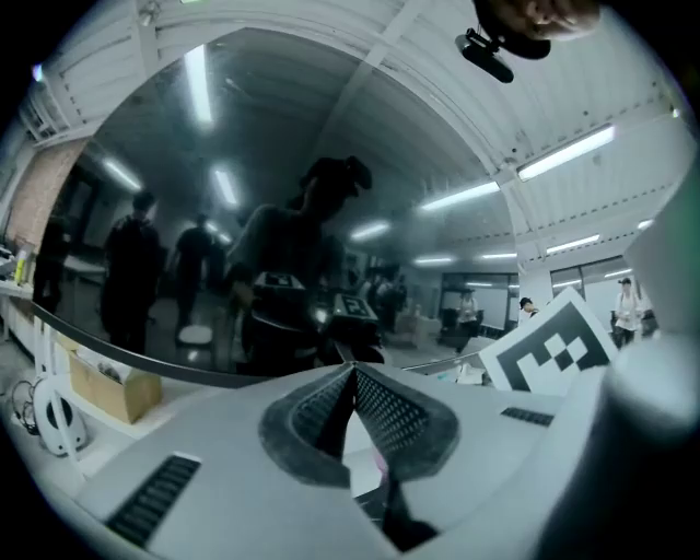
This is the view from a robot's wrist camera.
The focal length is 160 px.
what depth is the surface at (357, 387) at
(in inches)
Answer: 4.0 inches
